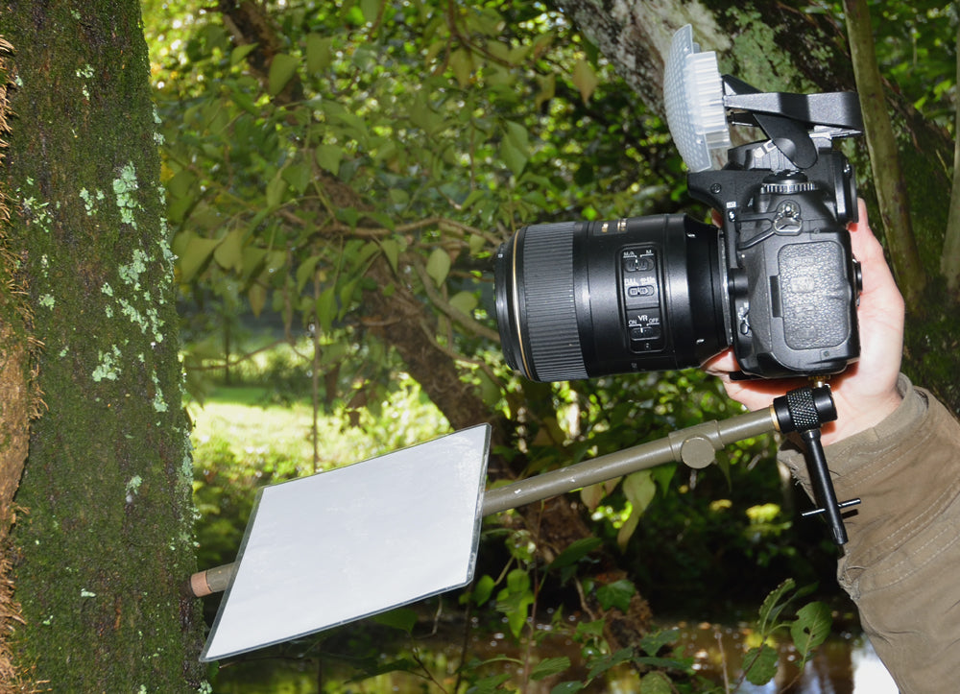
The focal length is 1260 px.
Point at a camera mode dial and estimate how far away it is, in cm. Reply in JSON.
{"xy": [788, 187], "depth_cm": 63.1}
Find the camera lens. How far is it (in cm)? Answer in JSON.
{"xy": [610, 298], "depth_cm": 66.4}
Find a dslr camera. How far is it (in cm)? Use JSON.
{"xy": [699, 262], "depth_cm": 66.5}
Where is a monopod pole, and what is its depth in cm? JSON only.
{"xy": [587, 473], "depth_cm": 61.9}
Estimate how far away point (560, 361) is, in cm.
67.5
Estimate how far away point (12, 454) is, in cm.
53.7
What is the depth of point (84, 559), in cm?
56.9
